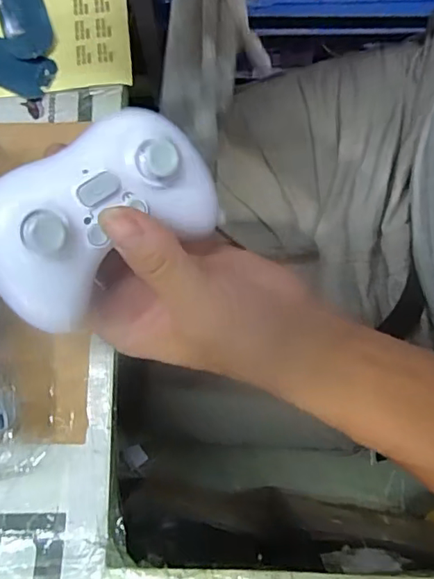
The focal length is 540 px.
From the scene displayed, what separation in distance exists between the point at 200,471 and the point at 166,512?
209 mm

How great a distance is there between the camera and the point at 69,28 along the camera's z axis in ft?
1.234

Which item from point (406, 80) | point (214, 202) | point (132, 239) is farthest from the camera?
point (406, 80)

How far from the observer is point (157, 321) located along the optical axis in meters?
0.266

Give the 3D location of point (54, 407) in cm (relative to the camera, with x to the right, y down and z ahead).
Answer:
(-9.7, 7.0, 31.9)

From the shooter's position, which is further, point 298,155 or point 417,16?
point 417,16

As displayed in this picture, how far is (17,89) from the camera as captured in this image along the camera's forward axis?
14.45 inches

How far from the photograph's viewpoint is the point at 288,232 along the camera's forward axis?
1.810 feet

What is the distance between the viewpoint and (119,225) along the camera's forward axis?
22.8 centimetres

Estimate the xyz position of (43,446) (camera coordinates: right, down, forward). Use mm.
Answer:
(-101, 92, 314)

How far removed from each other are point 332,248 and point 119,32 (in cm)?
26.1

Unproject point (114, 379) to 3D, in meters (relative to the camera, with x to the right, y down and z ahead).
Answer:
(-0.062, 0.055, 0.327)

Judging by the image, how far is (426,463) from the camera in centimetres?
30.6

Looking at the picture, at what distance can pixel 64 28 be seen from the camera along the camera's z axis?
376 mm

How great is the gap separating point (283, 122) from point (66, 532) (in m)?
0.398

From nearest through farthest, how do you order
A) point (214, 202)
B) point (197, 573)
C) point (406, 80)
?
point (214, 202) < point (197, 573) < point (406, 80)

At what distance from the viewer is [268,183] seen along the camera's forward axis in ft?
1.771

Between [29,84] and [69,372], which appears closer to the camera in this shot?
[69,372]

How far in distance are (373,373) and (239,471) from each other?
79.6 cm

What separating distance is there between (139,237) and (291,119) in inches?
13.31

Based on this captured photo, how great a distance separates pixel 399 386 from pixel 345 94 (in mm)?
316

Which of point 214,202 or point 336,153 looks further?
point 336,153

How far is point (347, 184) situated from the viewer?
0.511 metres
